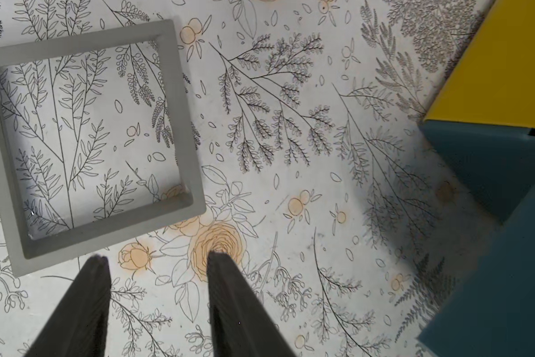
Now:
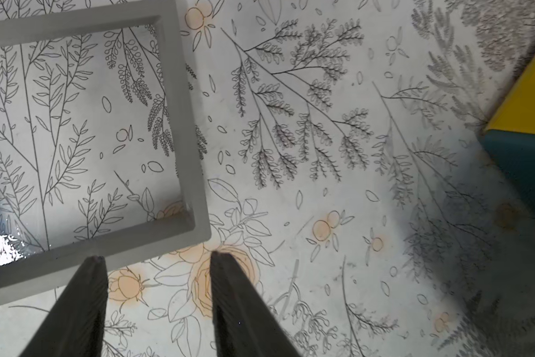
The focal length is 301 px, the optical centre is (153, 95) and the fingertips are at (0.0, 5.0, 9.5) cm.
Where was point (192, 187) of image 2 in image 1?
[189, 172]
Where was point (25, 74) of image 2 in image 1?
[52, 83]
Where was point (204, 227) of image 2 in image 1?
[200, 206]
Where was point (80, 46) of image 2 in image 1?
[96, 59]
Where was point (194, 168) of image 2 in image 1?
[191, 157]
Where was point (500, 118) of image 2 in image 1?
[435, 110]
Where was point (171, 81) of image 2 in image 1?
[171, 86]
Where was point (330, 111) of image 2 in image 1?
[298, 108]
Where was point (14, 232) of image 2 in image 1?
[45, 213]
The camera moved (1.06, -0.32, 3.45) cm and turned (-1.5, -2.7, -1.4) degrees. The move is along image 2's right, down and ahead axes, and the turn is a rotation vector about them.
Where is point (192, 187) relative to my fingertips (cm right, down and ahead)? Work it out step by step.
Match in image 1: (189, 172)
Lens distortion: small
Without the rotation = (189, 172) rotated by (1.5, 2.7, 1.4) degrees = (201, 165)
Parallax in y = 165 − 187 = -22 px
Pixels from centre = 165 − 95 = 70 px
Depth = (focal length × move down − pixels from centre × move ahead) ÷ parallax = (301 × (-0.32) − 70 × 3.45) ÷ (-22) = (-96.32 − 241.5) ÷ (-22) = -337.82 ÷ (-22) = 15.4 cm
Right of the camera ≈ 2.0 cm
Down from the camera ≈ 4.4 cm
From the fingertips = (right, down, depth) − fingertips = (2.0, 4.4, 15.4) − (0.0, 5.0, 9.5) = (2.0, -0.6, 5.9) cm
Is that point where the fingertips would close? no
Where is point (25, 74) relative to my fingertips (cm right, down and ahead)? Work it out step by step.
Match in image 1: (52, 83)
Lens distortion: small
Without the rotation = (52, 83) rotated by (1.5, 2.7, 1.4) degrees = (68, 73)
Parallax in x = 68 − 25 = 43 px
Pixels from centre = 68 − 153 = -85 px
Depth = (focal length × move right − pixels from centre × move ahead) ÷ parallax = (301 × 1.06 − (-85) × 3.45) ÷ 43 = (319.06 − (-293.25)) ÷ 43 = 612.31 ÷ 43 = 14.2 cm
Right of the camera = (x − centre x) × depth ÷ focal length = (25 − 153) × 14.2 ÷ 301 = -6.0 cm
Down from the camera = (y − centre y) × depth ÷ focal length = (74 − 95) × 14.2 ÷ 301 = -1.0 cm
From the fingertips = (right, down, depth) − fingertips = (-6.0, -1.0, 14.2) − (0.0, 5.0, 9.5) = (-6.0, -6.0, 4.7) cm
Is that point where the fingertips would close? no
